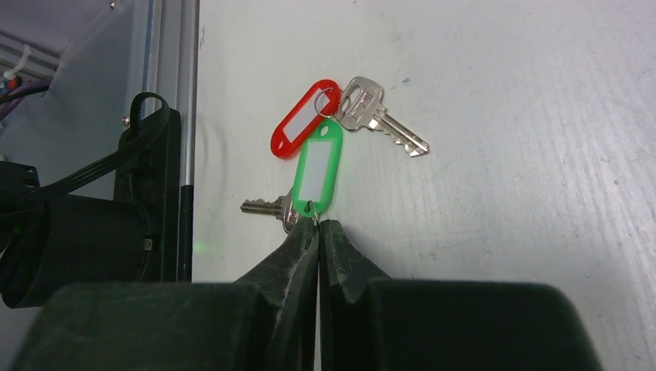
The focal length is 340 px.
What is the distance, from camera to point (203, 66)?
0.241 meters

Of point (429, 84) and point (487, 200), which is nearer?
point (487, 200)

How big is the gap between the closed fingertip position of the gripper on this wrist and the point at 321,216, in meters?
0.008

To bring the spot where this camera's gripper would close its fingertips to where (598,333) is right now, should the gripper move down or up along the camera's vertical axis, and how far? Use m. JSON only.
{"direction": "down", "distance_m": 0.024}

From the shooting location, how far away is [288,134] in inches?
6.90

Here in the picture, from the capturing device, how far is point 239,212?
0.188m

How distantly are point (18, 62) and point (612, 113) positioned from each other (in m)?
0.566

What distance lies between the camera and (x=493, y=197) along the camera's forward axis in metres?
0.118

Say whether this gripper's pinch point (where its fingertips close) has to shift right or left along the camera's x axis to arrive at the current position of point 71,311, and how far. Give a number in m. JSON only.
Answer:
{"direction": "left", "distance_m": 0.022}

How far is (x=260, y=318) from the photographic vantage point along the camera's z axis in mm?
43

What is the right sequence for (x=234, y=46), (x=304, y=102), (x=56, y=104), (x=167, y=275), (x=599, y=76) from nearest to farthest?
(x=599, y=76) → (x=304, y=102) → (x=167, y=275) → (x=234, y=46) → (x=56, y=104)

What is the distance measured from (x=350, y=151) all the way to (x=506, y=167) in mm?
65

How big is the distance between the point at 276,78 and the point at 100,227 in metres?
0.131

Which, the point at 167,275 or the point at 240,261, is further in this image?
the point at 167,275

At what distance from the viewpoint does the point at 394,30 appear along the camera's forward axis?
0.510ft

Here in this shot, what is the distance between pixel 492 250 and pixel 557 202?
25 millimetres

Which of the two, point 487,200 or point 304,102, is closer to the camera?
point 487,200

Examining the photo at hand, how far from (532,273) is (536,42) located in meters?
0.082

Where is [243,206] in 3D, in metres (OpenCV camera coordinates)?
(-0.045, 0.012, 0.185)

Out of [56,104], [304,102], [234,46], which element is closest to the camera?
[304,102]

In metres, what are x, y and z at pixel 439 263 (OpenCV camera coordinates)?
(0.042, 0.029, 0.123)

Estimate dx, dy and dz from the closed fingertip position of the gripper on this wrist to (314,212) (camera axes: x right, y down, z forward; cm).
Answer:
(-0.2, -0.6, 0.6)

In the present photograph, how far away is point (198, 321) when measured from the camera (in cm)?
3.2

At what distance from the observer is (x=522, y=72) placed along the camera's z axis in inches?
4.77

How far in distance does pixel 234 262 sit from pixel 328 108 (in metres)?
0.096

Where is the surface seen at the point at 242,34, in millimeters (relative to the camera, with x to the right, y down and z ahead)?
(-55, -100, 221)

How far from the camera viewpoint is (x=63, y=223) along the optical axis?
0.173 m
